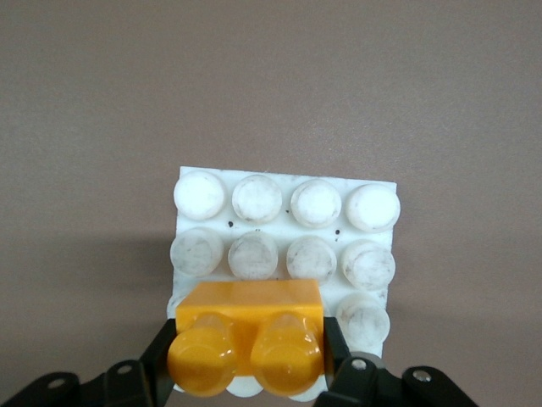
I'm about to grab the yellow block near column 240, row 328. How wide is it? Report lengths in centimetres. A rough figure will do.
Around 6 cm, I'd say.
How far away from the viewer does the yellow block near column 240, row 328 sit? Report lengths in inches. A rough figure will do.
I'd say 5 in.
